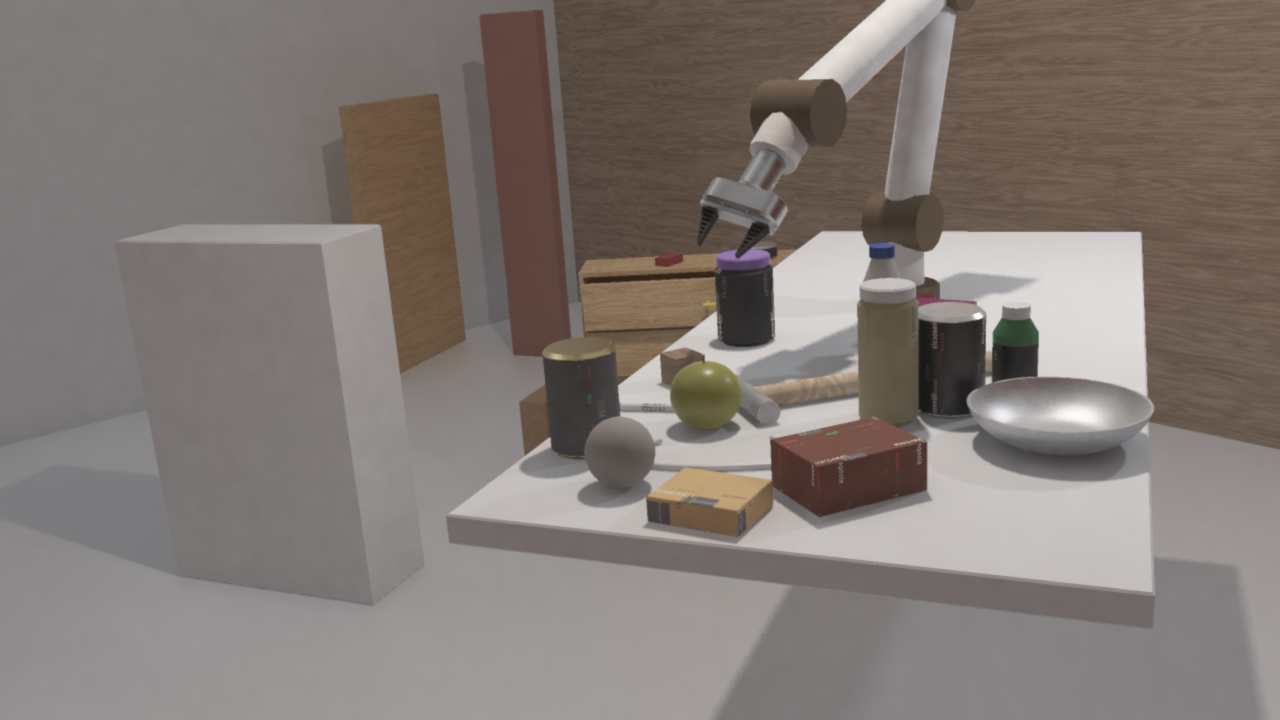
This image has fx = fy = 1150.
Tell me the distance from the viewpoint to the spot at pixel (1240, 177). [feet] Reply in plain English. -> Roughly 10.1ft from the viewpoint.
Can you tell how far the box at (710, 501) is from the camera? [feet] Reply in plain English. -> Estimated at 3.2ft.
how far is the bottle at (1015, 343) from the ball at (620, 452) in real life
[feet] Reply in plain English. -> Straight line: 1.6ft.
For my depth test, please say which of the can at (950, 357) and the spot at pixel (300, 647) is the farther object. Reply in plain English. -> The spot at pixel (300, 647) is further.
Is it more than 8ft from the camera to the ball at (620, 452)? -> no
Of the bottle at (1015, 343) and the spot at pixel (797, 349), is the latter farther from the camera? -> yes
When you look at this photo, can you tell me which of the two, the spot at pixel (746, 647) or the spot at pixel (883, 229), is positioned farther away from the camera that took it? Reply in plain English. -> That would be the spot at pixel (746, 647).
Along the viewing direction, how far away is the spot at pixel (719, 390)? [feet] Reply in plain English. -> I'd say 3.9ft.
